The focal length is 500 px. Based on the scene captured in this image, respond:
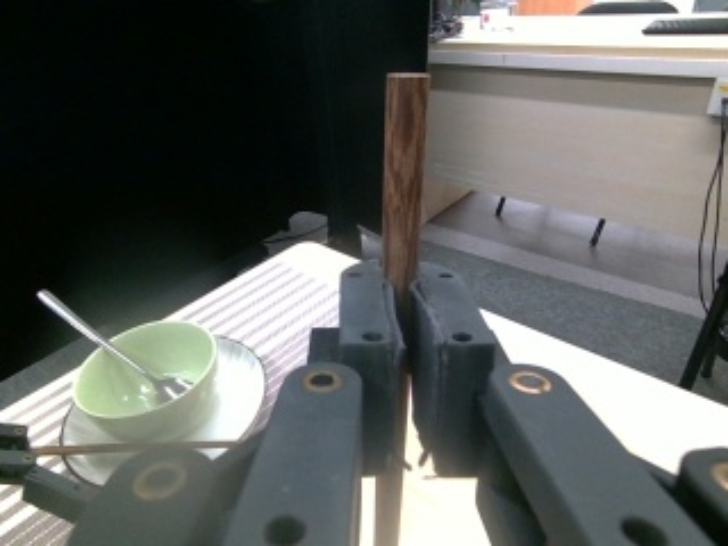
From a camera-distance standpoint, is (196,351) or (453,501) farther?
(196,351)

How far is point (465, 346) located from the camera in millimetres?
75

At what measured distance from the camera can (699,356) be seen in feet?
2.965

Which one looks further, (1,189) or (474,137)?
(474,137)

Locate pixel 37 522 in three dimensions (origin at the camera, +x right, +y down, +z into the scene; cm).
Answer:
(-25.9, 19.8, 38.3)

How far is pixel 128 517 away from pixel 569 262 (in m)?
1.898

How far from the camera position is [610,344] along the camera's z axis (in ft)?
4.645

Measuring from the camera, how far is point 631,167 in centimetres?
141.0

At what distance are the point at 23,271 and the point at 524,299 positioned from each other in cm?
143.9

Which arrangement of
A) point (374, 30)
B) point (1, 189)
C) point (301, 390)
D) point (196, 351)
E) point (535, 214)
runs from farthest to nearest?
point (535, 214) → point (374, 30) → point (1, 189) → point (196, 351) → point (301, 390)

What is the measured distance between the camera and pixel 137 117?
129.6 cm

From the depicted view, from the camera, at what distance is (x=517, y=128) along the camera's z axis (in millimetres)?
1594

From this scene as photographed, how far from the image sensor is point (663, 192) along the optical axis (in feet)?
4.538

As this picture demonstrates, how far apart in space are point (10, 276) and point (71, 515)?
1.129m

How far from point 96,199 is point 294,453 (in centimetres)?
142.6

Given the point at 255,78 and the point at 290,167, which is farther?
the point at 290,167

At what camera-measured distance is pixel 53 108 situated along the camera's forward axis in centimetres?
112.9

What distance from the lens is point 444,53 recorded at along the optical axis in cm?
162.3

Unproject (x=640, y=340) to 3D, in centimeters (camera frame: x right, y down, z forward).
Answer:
(78.5, 19.1, 141.9)

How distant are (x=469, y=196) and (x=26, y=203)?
1.745m

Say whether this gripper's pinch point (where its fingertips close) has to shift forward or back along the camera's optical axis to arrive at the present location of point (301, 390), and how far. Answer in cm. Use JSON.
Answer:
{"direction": "back", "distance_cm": 4.4}

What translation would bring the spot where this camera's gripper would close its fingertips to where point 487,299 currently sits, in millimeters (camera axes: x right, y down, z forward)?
(404, 80, 1537)

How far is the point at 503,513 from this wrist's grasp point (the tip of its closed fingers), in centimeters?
5.4

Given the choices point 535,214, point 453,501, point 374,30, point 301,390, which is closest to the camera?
point 301,390

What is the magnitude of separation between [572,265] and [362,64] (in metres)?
1.002

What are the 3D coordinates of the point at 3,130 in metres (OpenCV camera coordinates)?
(-0.800, -0.316, 1.066)

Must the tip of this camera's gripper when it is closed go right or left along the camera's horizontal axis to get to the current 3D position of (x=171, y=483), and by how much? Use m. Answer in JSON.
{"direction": "left", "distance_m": 0.027}
